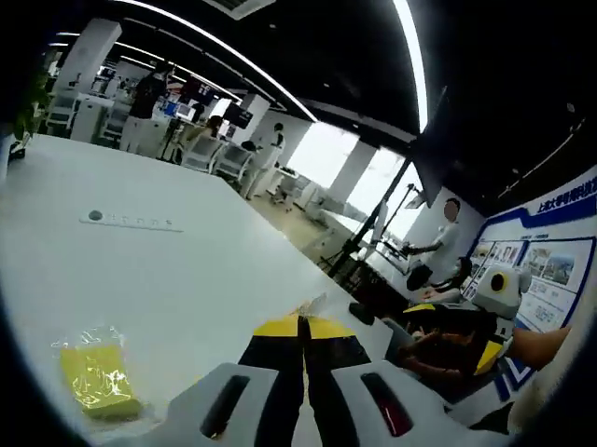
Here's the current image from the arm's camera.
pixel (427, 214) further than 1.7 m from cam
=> yep
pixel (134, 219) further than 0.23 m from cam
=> yep
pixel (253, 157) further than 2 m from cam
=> yep
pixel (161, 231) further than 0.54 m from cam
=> nope
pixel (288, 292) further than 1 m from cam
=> nope
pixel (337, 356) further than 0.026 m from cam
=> yep
